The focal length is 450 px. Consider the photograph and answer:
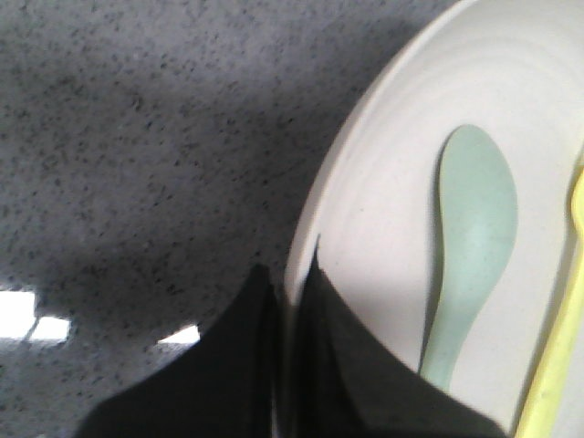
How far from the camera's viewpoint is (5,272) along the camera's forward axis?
175mm

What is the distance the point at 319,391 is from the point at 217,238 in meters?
0.135

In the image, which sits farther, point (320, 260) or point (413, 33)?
point (413, 33)

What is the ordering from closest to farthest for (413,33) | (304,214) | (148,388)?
(148,388)
(304,214)
(413,33)

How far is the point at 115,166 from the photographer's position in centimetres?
19.0

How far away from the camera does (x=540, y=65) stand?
0.179 metres

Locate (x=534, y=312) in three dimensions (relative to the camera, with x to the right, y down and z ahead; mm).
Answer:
(111, 52, 208)

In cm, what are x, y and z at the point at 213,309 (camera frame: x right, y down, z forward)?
(-3.5, 4.9, 20.0)

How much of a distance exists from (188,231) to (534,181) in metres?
0.154

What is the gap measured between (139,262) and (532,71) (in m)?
0.178

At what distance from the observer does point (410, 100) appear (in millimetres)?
157

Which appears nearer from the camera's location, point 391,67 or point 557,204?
point 391,67

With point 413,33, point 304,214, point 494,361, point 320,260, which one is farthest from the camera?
point 413,33

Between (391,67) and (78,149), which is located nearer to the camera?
(391,67)

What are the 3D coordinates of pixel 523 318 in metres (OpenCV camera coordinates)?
(0.105, 0.054, 0.205)

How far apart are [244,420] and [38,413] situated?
16.2 cm

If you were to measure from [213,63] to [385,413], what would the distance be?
17.8 cm

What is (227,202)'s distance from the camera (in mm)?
204

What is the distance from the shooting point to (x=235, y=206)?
0.205 m

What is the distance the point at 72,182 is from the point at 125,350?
0.073 metres

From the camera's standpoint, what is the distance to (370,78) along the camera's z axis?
23.1cm

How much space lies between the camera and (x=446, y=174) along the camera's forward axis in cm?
17.5

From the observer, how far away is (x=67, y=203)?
0.602ft
